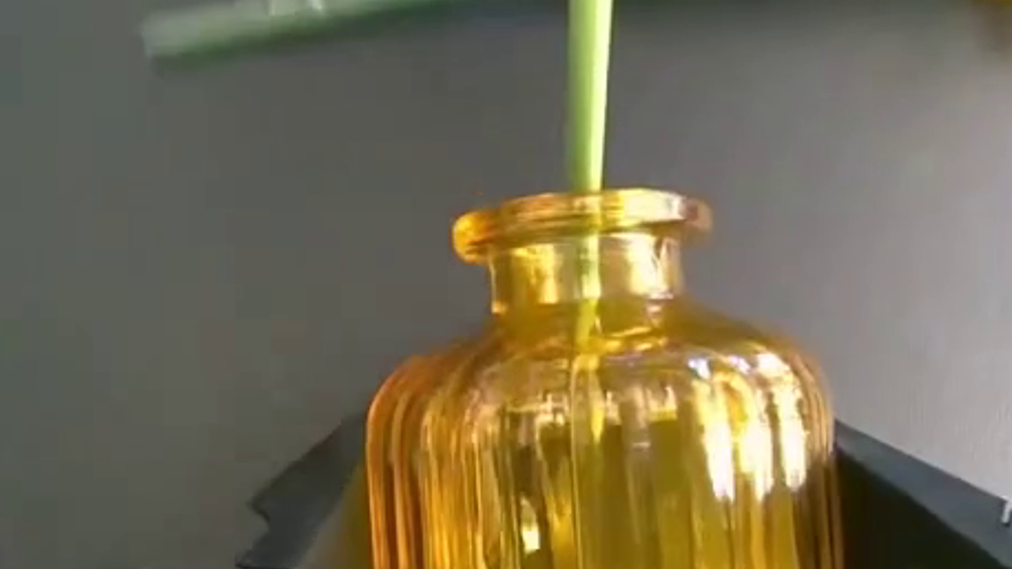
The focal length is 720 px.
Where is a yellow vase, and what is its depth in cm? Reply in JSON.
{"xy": [599, 481], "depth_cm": 6.8}
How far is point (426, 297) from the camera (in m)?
0.145
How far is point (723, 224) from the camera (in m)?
0.165
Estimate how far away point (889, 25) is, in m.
0.196
